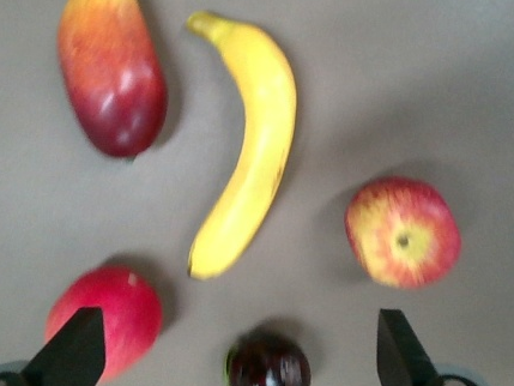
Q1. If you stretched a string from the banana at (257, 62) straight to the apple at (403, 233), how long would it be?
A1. 6 in

